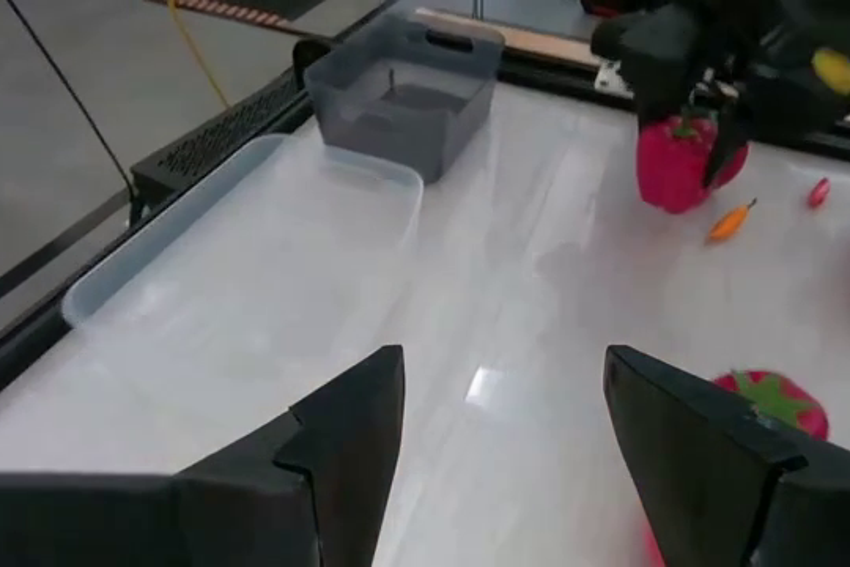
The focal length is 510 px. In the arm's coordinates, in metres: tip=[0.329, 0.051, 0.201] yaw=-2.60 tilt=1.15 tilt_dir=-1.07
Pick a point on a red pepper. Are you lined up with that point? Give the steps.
Red pepper: at (674, 140)
Spot straight below the gripper: below the picture
Error right in the picture ≈ 0.173 m
Error up in the picture ≈ 0.318 m
Picture right, in the arm's axes = (cos(yaw), sin(yaw)) = (cos(-2.60), sin(-2.60)) = (-0.857, -0.516)
Picture up, in the arm's axes = (-sin(yaw), cos(yaw)) = (0.516, -0.857)
Move = error right * picture right + error up * picture up = 0.173 * (-0.857, -0.516) + 0.318 * (0.516, -0.857) = (0.016, -0.362) m
New position = tip + move = (0.329, 0.051) + (0.016, -0.362) = (0.345, -0.311) m
Distance to move = sqrt(0.016^2 + (-0.362)^2) = 0.362 m
Lined up (within 0.02 m)? 0.362 >= 0.02, so no
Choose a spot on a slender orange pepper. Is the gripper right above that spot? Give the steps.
Slender orange pepper: at (728, 227)
Spot straight below the gripper: below the picture
Error right in the picture ≈ 0.239 m
Error up in the picture ≈ 0.295 m
Picture right, in the arm's axes = (cos(yaw), sin(yaw)) = (cos(-2.60), sin(-2.60)) = (-0.857, -0.516)
Picture up, in the arm's axes = (-sin(yaw), cos(yaw)) = (0.516, -0.857)
Move = error right * picture right + error up * picture up = 0.239 * (-0.857, -0.516) + 0.295 * (0.516, -0.857) = (-0.053, -0.376) m
New position = tip + move = (0.329, 0.051) + (-0.053, -0.376) = (0.276, -0.325) m
Distance to move = sqrt((-0.053)^2 + (-0.376)^2) = 0.380 m
Lined up (within 0.02 m)? 0.380 >= 0.02, so no
